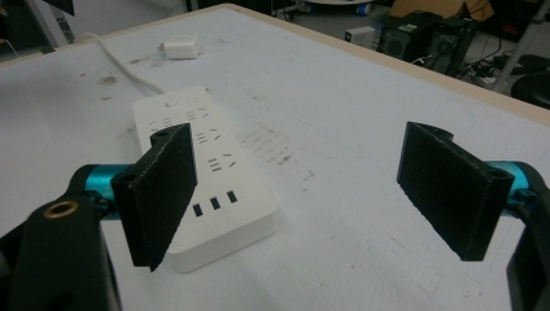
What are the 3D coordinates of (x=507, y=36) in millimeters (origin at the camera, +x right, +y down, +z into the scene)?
(1626, -825, 1953)

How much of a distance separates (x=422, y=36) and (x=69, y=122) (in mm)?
1654

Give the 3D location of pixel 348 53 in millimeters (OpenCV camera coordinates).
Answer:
(126, -174, 482)

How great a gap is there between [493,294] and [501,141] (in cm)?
18.8

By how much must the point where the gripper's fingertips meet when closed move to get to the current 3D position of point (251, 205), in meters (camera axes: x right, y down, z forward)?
(-0.027, 0.032, 0.104)

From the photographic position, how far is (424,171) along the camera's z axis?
9.6cm

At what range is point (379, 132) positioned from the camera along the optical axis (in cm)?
32.3

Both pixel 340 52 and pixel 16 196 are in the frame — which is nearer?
pixel 16 196

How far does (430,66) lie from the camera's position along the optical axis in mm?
1620

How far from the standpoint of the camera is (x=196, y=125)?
11.48 inches

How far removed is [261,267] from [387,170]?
15.7 cm

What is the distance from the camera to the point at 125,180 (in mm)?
71

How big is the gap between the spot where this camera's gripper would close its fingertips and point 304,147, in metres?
0.198

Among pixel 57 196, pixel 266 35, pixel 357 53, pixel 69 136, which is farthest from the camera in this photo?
pixel 266 35

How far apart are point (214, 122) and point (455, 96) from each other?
0.319m

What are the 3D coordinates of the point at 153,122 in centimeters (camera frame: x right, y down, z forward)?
(-12.8, -3.5, 29.7)

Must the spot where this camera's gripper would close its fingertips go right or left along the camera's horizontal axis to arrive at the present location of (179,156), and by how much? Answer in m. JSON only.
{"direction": "left", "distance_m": 0.042}

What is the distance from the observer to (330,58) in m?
0.466

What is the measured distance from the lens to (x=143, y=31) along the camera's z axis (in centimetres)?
57.3

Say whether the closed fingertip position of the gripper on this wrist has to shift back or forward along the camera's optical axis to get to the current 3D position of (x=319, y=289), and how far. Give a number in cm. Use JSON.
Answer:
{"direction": "forward", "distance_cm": 8.6}

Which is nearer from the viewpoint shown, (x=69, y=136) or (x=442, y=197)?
(x=442, y=197)

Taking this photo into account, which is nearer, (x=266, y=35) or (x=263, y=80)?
(x=263, y=80)

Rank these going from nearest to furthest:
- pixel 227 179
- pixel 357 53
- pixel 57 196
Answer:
pixel 227 179 → pixel 57 196 → pixel 357 53

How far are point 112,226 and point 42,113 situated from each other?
238mm

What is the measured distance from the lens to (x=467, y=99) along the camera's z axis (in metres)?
0.371

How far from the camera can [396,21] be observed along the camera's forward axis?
154.0 centimetres

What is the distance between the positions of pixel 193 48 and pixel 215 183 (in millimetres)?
320
